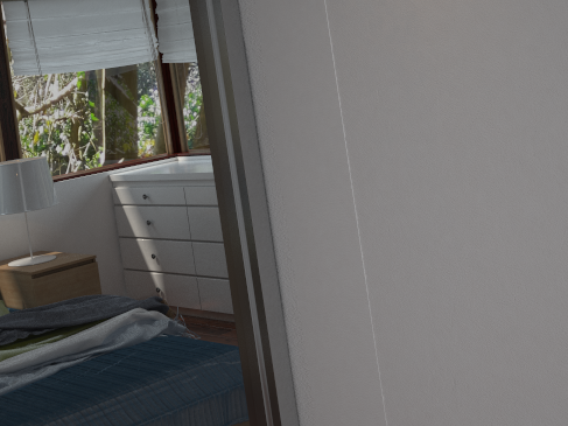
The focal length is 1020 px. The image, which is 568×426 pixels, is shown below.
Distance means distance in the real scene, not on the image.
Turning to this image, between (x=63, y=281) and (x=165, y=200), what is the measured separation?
2.92ft

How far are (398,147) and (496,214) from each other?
0.21m

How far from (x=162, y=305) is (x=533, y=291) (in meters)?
3.35

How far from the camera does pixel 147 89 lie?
23.0 feet

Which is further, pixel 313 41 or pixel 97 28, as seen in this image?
pixel 97 28

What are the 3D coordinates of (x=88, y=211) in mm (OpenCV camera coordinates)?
(-1256, -4, 6513)

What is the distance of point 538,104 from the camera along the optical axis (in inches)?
62.9

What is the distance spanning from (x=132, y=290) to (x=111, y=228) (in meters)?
0.42

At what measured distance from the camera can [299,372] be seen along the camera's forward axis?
210 centimetres

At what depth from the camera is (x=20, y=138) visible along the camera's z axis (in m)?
6.31

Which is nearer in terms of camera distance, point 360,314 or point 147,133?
point 360,314

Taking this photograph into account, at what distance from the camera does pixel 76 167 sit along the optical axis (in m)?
6.61

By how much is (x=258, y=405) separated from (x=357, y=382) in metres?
0.24

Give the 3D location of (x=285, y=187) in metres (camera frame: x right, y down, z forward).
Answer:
(0.00, -0.05, 2.02)

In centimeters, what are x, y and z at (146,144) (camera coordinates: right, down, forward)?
(-95, -47, 701)

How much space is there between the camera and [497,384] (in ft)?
5.80

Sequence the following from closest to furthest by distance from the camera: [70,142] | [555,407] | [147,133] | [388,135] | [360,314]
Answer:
[555,407]
[388,135]
[360,314]
[70,142]
[147,133]

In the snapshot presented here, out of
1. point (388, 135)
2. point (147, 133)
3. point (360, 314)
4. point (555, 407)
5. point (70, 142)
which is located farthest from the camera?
point (147, 133)

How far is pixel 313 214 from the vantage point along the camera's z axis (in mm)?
1984

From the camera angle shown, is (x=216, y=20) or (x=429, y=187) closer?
(x=429, y=187)

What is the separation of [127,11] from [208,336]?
2383mm

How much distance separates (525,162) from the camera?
1.64m

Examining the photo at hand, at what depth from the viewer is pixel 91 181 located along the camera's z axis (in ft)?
21.4
